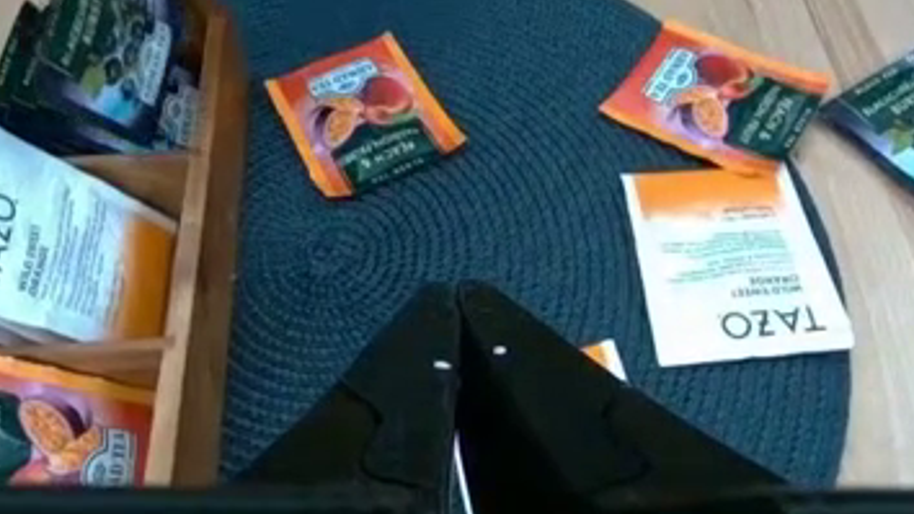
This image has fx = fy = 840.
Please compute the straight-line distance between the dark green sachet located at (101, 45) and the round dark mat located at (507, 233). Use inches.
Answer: 7.0 in
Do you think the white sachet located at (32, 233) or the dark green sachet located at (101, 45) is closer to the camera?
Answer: The white sachet
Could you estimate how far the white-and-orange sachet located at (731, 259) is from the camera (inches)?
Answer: 12.4 in
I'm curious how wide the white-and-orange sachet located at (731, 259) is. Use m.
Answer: 0.068 m
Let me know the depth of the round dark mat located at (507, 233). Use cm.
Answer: 33.5 cm
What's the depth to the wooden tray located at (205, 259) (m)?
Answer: 0.299 m
